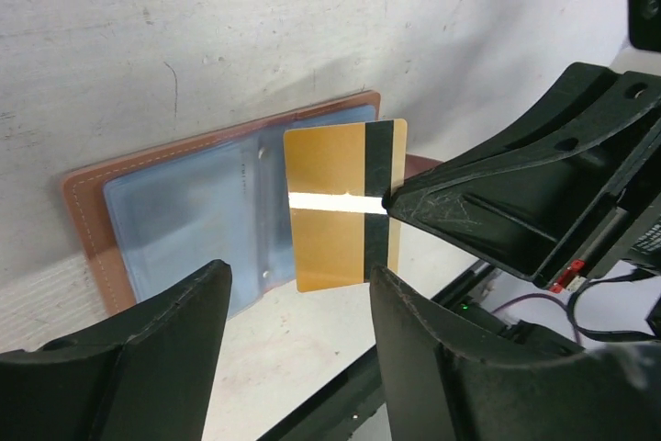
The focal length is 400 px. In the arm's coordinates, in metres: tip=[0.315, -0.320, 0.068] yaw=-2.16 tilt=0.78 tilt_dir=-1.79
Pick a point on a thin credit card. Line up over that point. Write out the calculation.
Thin credit card: at (344, 160)
Going straight down, the gripper lands at: (218, 208)
Error right in the image ≈ 0.047 m
Error up in the image ≈ 0.022 m
Image right, in the arm's axes = (cos(yaw), sin(yaw)) = (cos(-2.16), sin(-2.16)) = (-0.556, -0.831)
Image up, in the arm's axes = (-sin(yaw), cos(yaw)) = (0.831, -0.556)
Move = error right × image right + error up × image up = 0.047 × (-0.556, -0.831) + 0.022 × (0.831, -0.556) = (-0.008, -0.051) m
Goal = tip + move = (0.315, -0.320) + (-0.008, -0.051) = (0.307, -0.371) m
Length of the move = √((-0.008)² + (-0.051)²) = 0.052 m
Lined up to begin with (within 0.02 m)? 0.052 ≥ 0.02, so no
